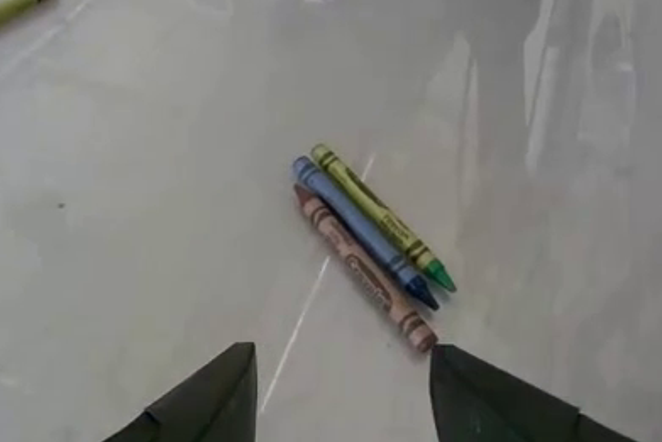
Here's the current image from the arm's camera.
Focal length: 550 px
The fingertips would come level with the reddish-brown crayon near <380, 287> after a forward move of 101 mm.
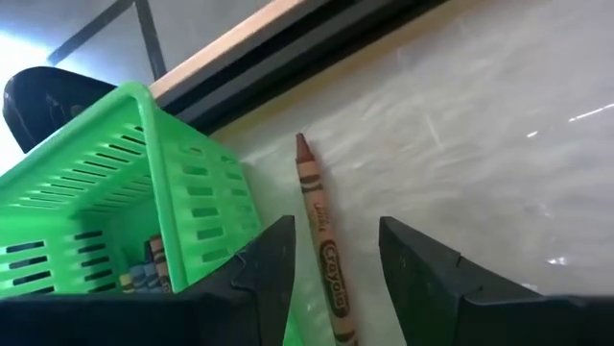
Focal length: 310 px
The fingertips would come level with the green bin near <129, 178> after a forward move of 38 mm.
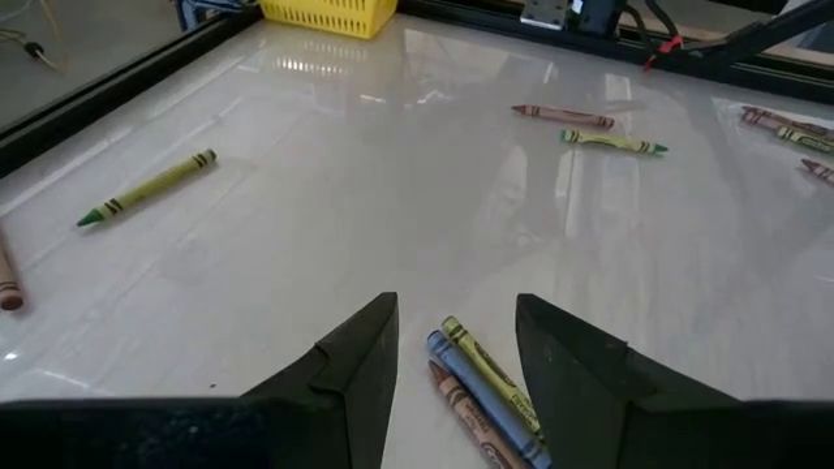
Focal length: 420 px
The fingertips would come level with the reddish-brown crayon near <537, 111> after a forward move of 301 mm.
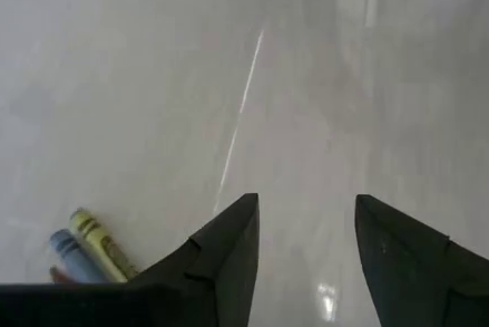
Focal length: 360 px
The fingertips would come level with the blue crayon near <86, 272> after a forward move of 29 mm.
